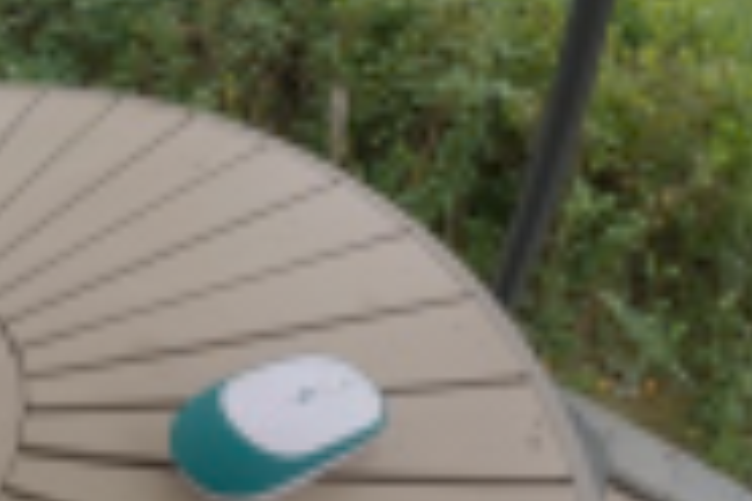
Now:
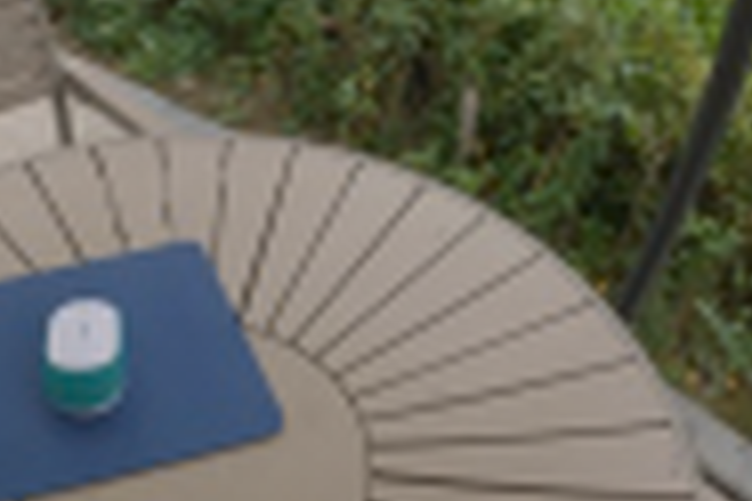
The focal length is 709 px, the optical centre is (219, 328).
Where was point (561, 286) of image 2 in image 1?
[364, 214]
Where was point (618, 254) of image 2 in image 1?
[508, 254]
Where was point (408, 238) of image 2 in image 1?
[151, 171]
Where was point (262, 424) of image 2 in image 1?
out of view
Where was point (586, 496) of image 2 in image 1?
[375, 480]
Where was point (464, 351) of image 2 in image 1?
[201, 289]
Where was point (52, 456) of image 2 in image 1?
out of view
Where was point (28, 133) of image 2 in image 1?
out of view
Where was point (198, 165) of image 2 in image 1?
out of view
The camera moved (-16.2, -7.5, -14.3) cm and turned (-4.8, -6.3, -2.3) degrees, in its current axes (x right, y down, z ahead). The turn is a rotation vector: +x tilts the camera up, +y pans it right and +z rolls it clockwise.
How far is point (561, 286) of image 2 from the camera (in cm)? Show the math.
Match in image 1: (364, 214)
Lens distortion: too large to triangulate
Estimated depth ~ 60.3 cm
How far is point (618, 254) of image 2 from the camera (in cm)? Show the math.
Match in image 1: (508, 254)
Lens distortion: too large to triangulate
Estimated depth ~ 152.1 cm
